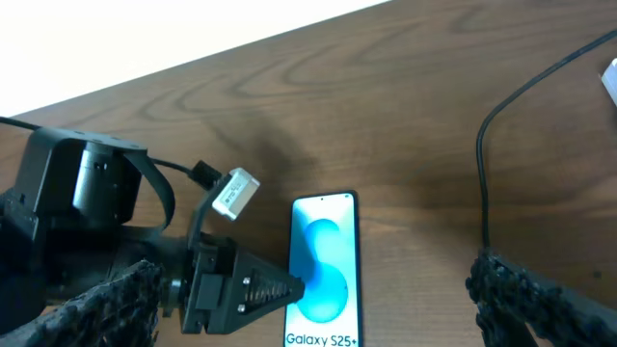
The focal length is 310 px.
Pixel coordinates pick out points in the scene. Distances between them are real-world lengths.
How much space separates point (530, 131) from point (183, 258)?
341 millimetres

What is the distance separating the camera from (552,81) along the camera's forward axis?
12.68 inches

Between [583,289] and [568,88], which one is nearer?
[583,289]

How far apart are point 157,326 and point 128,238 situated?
19.6 centimetres

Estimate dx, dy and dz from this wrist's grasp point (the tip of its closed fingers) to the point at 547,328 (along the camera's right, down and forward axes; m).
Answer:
(0.051, -0.002, -0.029)

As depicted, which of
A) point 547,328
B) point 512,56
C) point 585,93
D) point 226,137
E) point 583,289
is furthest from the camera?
point 226,137

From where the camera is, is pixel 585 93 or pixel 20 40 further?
pixel 20 40

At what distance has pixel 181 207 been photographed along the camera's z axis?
43.1 cm

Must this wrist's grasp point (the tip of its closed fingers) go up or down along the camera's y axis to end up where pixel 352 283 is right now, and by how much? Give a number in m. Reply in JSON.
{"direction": "down", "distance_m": 0.073}

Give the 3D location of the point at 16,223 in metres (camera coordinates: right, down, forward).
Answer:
(-0.172, 0.030, 0.185)

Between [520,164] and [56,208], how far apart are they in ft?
1.232

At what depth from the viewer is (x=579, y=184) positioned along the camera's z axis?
0.273 m

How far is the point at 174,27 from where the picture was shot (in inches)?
20.26

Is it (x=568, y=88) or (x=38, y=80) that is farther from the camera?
(x=38, y=80)

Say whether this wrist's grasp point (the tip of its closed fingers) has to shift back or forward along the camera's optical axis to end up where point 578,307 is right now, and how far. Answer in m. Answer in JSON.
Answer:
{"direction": "back", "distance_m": 0.031}

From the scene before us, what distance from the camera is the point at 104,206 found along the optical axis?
0.676ft

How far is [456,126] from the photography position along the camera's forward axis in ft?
1.112

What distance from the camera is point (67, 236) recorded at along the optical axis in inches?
7.72

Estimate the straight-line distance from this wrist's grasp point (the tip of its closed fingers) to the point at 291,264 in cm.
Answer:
24.6

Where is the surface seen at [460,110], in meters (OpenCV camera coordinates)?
(0.172, -0.069, 0.346)

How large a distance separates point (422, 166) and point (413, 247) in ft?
0.288

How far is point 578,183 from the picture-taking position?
273 millimetres

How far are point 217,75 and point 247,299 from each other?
407mm

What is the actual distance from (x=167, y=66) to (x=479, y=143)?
547 mm

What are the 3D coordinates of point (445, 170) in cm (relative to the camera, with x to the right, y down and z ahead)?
(14.5, -0.2, 32.2)

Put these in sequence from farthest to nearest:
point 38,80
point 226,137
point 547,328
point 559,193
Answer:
point 38,80 → point 226,137 → point 559,193 → point 547,328

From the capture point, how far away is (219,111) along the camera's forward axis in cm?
49.4
